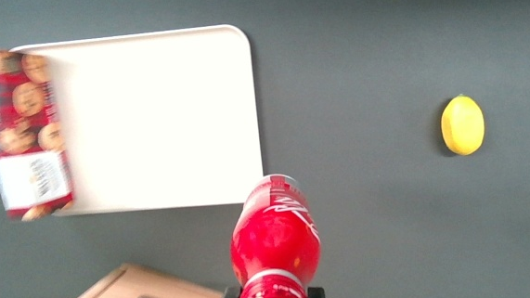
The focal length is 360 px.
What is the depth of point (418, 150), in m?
0.520
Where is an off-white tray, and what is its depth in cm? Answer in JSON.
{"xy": [159, 118], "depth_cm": 52.5}
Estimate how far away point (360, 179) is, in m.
0.533
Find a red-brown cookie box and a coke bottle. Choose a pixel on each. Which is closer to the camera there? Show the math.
Red-brown cookie box: pixel (27, 133), depth ~ 46.6 cm
Coke bottle: pixel (275, 239), depth ~ 16.5 cm
Depths: 16.5 < 46.6
Closer to the camera: coke bottle
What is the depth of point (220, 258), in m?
0.571
